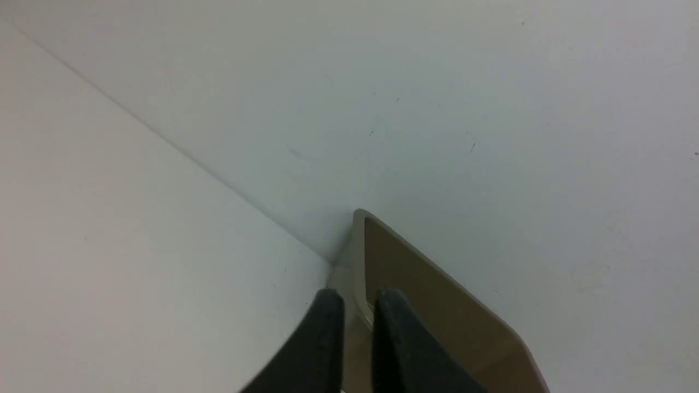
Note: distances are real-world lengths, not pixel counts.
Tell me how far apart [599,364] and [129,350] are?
0.645 m

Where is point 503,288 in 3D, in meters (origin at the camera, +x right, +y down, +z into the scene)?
(0.202, 0.115, 0.659)

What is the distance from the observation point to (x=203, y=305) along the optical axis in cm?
41.3

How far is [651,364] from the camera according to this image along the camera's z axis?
70.9 cm

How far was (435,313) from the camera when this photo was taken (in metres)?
0.631

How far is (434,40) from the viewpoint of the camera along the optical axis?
52.4 cm

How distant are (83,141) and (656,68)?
23.21 inches

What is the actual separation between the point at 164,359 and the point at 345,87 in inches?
13.18

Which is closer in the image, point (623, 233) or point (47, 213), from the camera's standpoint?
point (47, 213)

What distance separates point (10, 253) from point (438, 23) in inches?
16.89

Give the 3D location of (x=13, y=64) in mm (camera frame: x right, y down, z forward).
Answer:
(-320, -131, 468)

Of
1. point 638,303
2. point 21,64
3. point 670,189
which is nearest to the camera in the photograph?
point 21,64

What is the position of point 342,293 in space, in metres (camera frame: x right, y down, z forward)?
(-0.009, 0.087, 0.467)

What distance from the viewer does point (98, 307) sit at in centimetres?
33.7

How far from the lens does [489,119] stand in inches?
22.09

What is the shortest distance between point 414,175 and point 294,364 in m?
0.519

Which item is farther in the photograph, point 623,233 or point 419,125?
point 623,233

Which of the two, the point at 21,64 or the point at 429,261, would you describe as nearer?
the point at 21,64

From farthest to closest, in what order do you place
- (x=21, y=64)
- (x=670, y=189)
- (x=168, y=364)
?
1. (x=670, y=189)
2. (x=21, y=64)
3. (x=168, y=364)

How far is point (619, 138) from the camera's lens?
0.570 m

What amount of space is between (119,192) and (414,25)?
0.334 meters

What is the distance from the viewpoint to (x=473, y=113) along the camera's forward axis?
1.831 feet

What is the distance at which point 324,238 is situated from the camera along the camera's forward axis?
628mm
